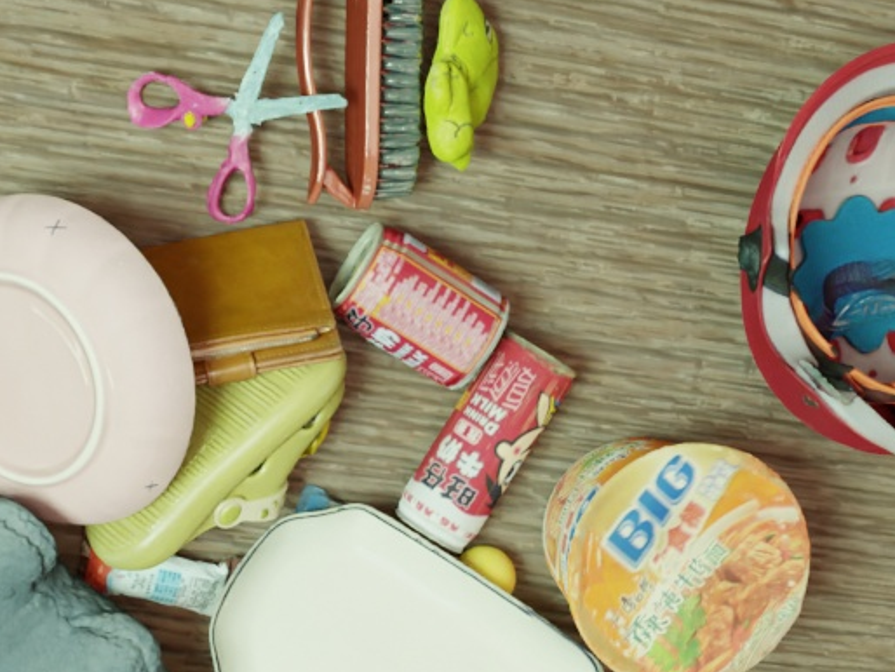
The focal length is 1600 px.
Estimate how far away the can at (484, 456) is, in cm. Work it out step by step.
Endpoints: (543, 349), (425, 536)
Physical size ≈ 13.6 cm
Apparent size = sqrt((543 - 425)^2 + (536 - 349)^2) = 221 px
Distance = focal length * physical size / apparent size = 1600 * 13.6 / 221 = 98.5 cm
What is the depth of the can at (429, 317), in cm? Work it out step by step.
Endpoints: (345, 259), (491, 354)
Physical size ≈ 10.4 cm
Apparent size = sqrt((491 - 345)^2 + (354 - 259)^2) = 174 px
Distance = focal length * physical size / apparent size = 1600 * 10.4 / 174 = 95.6 cm
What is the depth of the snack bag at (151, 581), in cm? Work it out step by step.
Endpoints: (87, 567), (224, 591)
Physical size ≈ 8.6 cm
Apparent size = sqrt((224 - 87)^2 + (591 - 567)^2) = 139 px
Distance = focal length * physical size / apparent size = 1600 * 8.6 / 139 = 99.0 cm
